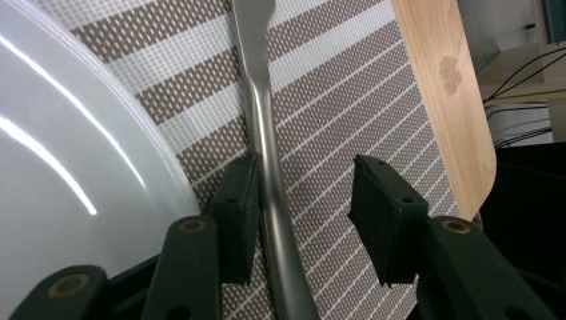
### I want to know how far point (76,47) is from the camera. (Unit: metres) Round it.
0.07m.

### Which object has the greater depth, point (206,120) or point (514,27)?
Point (514,27).

### Which is further off, point (534,174) or point (172,139)?
Point (534,174).

